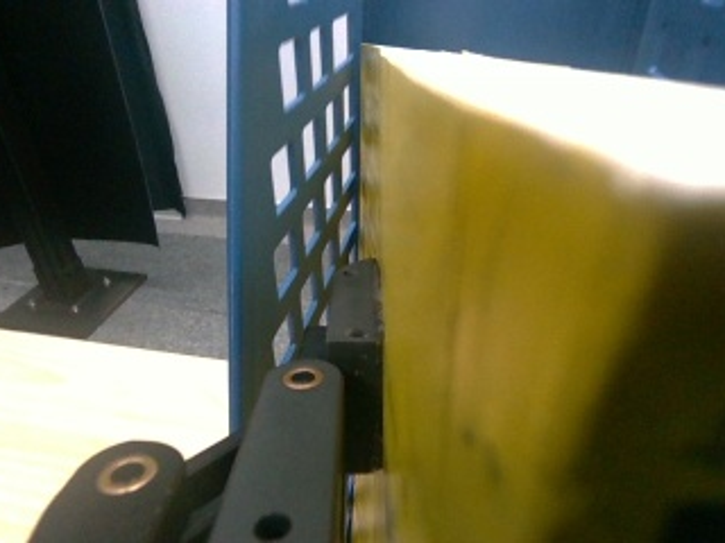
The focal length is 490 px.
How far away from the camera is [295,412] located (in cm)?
7.0

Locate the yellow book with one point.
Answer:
(578, 317)

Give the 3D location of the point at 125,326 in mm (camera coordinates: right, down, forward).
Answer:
(-668, 157, 1407)

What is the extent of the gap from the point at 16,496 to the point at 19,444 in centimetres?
3.9

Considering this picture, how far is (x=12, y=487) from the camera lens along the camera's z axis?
278 millimetres

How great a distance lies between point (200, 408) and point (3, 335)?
19.0 centimetres

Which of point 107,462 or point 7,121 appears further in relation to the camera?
point 7,121

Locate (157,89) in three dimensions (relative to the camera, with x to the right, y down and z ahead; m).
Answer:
(-0.687, -0.613, 1.665)

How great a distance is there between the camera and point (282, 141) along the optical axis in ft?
0.305

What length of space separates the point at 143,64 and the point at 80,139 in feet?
1.607

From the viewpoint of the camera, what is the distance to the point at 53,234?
134.5cm

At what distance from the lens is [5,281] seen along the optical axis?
1.569 metres

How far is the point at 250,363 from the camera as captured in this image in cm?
8.9

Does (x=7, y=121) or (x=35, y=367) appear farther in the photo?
(x=7, y=121)

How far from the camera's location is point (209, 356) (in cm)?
129.9

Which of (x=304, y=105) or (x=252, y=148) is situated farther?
(x=304, y=105)

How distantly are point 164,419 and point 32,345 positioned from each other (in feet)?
0.473

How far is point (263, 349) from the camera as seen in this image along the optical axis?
0.094 meters
